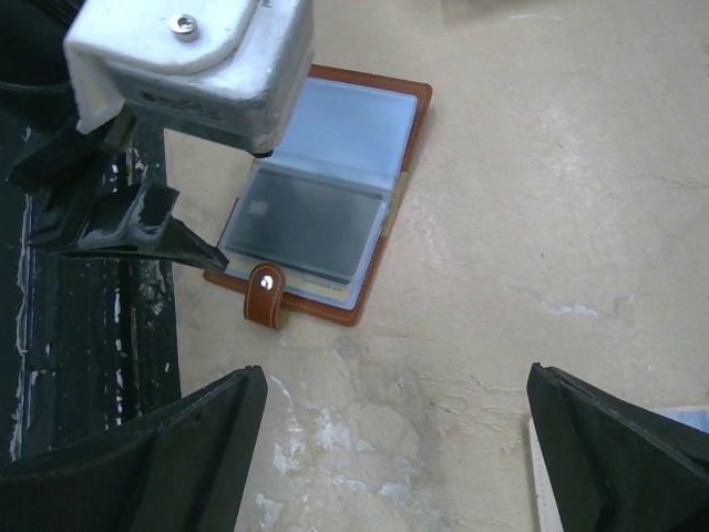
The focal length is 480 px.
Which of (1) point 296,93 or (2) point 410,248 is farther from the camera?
(2) point 410,248

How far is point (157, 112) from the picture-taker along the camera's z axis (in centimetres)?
12.9

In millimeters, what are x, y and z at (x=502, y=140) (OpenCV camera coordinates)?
(92, -78, 293)

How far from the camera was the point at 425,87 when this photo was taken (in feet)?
0.977

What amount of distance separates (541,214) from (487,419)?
121 millimetres

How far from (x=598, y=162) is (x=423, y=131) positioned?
10.9 cm

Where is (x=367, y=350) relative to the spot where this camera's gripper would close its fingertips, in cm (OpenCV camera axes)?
(-0.6, 2.0, 12.7)

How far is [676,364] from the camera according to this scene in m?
0.232

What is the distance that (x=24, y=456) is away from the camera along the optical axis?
0.297 m

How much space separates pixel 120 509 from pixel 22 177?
179mm

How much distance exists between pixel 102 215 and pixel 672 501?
187 mm

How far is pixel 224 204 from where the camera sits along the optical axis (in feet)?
1.073

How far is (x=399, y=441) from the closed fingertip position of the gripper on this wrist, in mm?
127

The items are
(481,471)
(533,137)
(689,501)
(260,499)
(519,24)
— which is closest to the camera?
(689,501)

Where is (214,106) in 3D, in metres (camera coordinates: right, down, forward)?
(-0.032, -0.037, 0.116)

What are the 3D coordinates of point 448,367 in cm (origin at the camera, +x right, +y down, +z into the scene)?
(5.2, 5.6, 26.0)

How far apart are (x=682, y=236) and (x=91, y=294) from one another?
0.361 meters

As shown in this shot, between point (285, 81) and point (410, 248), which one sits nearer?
point (285, 81)

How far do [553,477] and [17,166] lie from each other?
221mm

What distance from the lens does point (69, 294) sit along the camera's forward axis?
1.077 ft

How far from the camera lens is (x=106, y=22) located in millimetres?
112

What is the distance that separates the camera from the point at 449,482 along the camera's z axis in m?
0.243

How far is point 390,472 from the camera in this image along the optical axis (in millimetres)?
251

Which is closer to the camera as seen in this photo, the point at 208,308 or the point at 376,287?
the point at 376,287

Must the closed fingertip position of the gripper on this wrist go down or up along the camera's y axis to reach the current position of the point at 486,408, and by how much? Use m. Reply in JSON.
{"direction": "down", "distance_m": 0.048}

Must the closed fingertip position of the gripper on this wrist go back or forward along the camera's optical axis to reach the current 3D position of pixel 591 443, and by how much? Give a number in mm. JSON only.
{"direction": "back", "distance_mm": 53}

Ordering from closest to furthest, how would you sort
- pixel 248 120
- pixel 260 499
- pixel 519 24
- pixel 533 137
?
1. pixel 248 120
2. pixel 260 499
3. pixel 533 137
4. pixel 519 24
